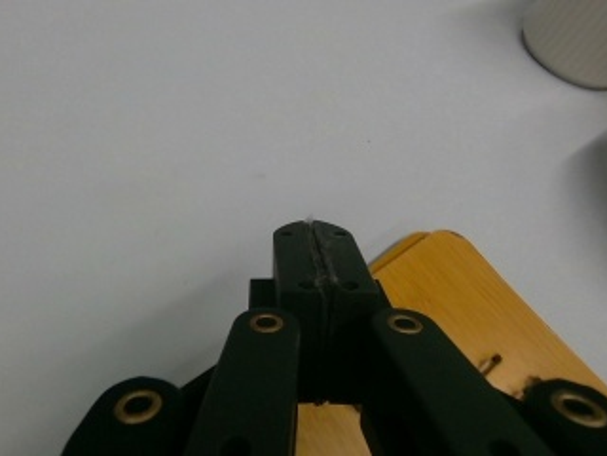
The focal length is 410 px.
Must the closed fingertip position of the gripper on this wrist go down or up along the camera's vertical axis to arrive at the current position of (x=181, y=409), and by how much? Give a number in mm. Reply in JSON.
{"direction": "down", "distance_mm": 18}

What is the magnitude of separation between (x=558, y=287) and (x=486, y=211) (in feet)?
0.158

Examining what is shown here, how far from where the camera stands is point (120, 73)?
0.685 ft

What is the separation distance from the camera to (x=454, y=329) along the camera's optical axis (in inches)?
6.48

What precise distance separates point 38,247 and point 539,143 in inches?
10.81

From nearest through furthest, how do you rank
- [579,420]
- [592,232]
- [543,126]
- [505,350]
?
1. [579,420]
2. [505,350]
3. [592,232]
4. [543,126]

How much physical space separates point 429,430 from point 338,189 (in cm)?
15.7

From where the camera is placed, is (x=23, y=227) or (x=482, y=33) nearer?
(x=23, y=227)

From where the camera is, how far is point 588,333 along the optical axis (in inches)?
7.69

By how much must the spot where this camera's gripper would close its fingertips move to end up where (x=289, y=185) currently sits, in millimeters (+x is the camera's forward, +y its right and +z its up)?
(83, -8, 28)

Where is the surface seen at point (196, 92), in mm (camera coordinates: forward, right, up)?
(214, -57, 72)

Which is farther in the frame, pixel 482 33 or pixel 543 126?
pixel 482 33

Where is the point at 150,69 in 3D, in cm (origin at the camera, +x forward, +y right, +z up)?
(21.5, -8.2, 8.5)

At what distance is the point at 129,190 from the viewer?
0.175 m

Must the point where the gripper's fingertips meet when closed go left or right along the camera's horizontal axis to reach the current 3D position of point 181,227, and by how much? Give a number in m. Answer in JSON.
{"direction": "left", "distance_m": 0.053}

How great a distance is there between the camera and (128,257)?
159 mm

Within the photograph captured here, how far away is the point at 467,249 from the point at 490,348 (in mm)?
44

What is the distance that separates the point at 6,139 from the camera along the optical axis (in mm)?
173

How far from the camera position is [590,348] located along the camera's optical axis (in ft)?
0.627

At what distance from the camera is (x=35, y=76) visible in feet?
0.638

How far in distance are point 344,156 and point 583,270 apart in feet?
0.433

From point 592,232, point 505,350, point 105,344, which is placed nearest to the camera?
point 105,344

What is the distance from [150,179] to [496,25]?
289mm

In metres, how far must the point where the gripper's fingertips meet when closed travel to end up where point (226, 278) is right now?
0.062

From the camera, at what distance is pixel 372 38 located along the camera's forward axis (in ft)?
0.907

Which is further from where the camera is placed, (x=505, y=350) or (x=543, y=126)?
(x=543, y=126)

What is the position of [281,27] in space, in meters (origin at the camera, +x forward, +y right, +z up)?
(0.260, -0.014, 0.127)
